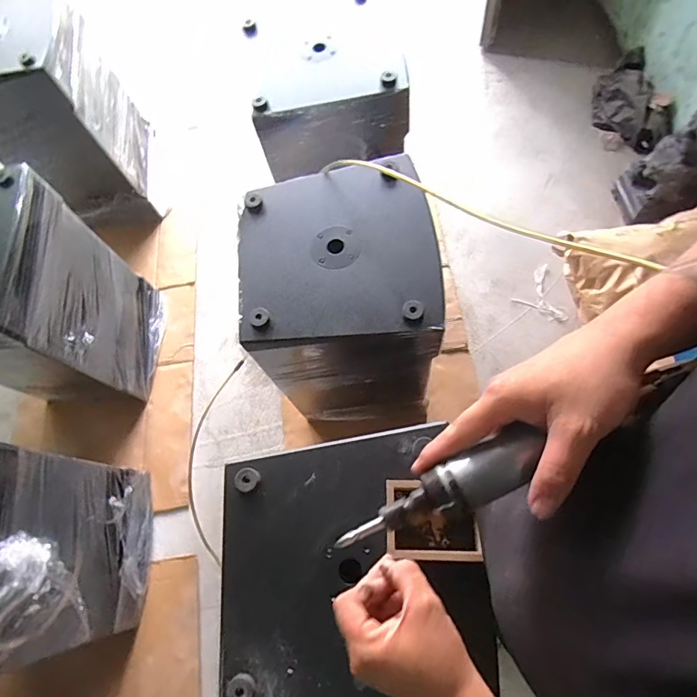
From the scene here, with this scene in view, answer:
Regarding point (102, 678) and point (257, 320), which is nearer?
point (257, 320)

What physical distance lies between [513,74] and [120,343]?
1.824 m

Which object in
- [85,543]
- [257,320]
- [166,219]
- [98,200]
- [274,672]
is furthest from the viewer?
[166,219]

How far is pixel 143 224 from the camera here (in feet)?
5.512

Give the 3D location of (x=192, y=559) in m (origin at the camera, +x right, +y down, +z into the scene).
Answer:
(-0.459, 0.619, 1.300)

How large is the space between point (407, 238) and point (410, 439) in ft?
1.333

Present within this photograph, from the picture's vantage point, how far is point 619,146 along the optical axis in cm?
164.6

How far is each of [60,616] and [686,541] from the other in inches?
47.89

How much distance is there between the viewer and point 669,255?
1.159 meters

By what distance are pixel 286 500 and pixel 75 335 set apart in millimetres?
830

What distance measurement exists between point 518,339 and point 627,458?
3.906ft

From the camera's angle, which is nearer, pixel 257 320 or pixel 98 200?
pixel 257 320

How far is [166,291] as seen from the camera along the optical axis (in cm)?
163.0

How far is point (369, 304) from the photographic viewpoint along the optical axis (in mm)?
836

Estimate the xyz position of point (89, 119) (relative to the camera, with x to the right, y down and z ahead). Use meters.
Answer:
(-0.774, -0.683, 1.322)

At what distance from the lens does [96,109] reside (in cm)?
134.7

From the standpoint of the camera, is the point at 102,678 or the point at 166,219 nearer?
the point at 102,678

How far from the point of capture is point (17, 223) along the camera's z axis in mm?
1022

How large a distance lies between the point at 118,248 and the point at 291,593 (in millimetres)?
1483

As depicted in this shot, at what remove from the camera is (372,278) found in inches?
33.68

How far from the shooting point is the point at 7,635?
0.870 metres

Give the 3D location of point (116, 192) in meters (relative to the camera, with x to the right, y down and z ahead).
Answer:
(-0.814, -0.546, 1.555)

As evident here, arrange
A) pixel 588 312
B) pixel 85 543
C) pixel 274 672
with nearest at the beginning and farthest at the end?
1. pixel 274 672
2. pixel 85 543
3. pixel 588 312
